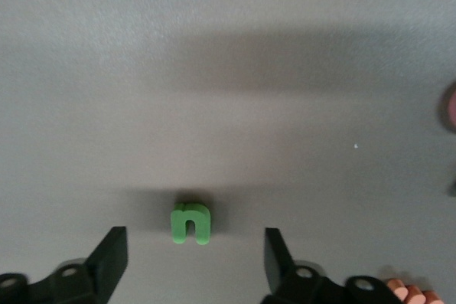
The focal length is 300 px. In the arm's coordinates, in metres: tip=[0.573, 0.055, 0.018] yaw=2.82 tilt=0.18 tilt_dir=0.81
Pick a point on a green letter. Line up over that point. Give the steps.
Green letter: at (184, 214)
Spot straight below the gripper: (198, 233)
Error right in the image ≈ -0.009 m
Error up in the image ≈ 0.013 m
Image right, in the arm's axes = (cos(yaw), sin(yaw)) = (cos(2.82), sin(2.82)) = (-0.949, 0.316)
Image up, in the arm's axes = (-sin(yaw), cos(yaw)) = (-0.316, -0.949)
Move = error right * image right + error up * image up = -0.009 * (-0.949, 0.316) + 0.013 * (-0.316, -0.949) = (0.004, -0.015) m
Target = tip + move = (0.573, 0.055) + (0.004, -0.015) = (0.577, 0.040) m
Length of the move = sqrt(0.004^2 + (-0.015)^2) = 0.016 m
Lined up already (within 0.02 m)? 0.016 < 0.02, so yes
